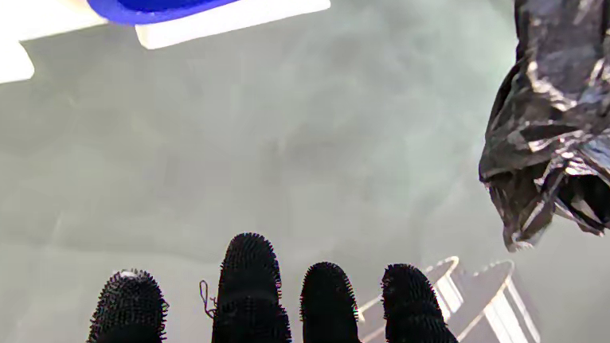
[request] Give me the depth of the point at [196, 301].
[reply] 0.540 metres.
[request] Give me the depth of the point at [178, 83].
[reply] 0.574 metres.
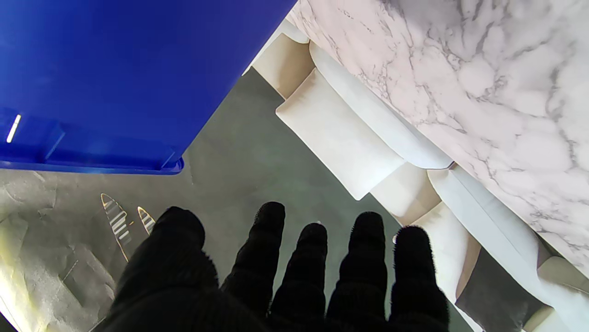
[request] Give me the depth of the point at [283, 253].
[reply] 0.620 metres.
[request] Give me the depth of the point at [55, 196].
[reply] 0.727 metres.
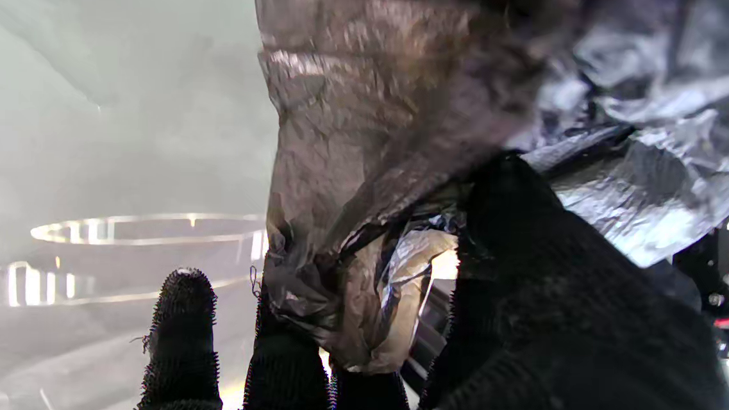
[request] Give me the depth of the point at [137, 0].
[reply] 0.410 metres.
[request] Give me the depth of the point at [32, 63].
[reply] 0.358 metres.
